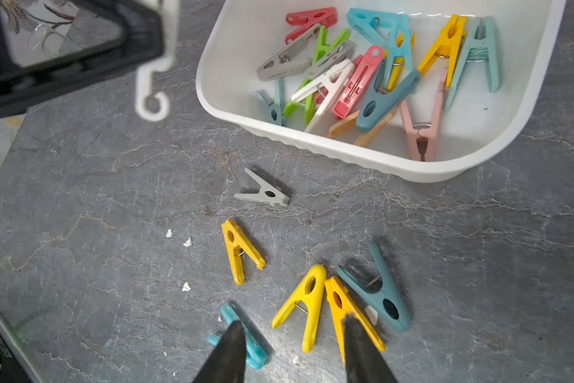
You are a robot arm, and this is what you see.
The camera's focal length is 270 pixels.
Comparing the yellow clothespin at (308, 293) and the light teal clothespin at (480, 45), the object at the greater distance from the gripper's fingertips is the light teal clothespin.
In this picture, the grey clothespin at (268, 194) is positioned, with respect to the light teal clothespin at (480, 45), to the left.
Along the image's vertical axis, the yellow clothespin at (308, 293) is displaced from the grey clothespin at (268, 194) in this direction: down.
